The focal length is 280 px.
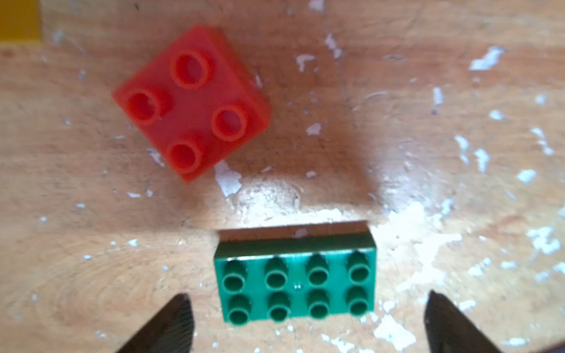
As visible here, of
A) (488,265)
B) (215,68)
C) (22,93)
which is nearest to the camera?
(215,68)

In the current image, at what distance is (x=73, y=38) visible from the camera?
3.63 inches

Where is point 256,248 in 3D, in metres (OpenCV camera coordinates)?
(-0.010, 0.026, 0.117)

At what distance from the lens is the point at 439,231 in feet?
0.393

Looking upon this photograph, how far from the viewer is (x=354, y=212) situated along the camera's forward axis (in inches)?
4.60

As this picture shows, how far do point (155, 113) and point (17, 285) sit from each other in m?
0.112

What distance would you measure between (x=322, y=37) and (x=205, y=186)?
2.63 inches

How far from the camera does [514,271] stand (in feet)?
0.421

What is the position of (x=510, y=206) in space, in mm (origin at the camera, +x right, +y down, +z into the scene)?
(96, 12, 114)

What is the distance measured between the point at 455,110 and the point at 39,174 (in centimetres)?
15.5

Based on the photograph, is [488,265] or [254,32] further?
[488,265]

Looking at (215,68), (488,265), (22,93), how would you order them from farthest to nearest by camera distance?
(488,265) → (22,93) → (215,68)

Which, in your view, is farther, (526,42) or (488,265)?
(488,265)

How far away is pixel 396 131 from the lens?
0.102 meters

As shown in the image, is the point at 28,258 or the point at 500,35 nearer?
the point at 500,35

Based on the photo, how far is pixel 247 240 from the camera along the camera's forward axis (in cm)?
12.3

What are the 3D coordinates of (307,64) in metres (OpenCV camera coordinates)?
(0.009, -0.036, 0.093)

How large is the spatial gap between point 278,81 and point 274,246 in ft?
0.200

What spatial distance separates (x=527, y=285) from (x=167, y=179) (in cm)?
16.8

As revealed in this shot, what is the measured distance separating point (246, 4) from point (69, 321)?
0.149m

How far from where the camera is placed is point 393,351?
148mm

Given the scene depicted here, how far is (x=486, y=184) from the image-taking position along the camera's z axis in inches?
4.35

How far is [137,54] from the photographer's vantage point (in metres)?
0.094
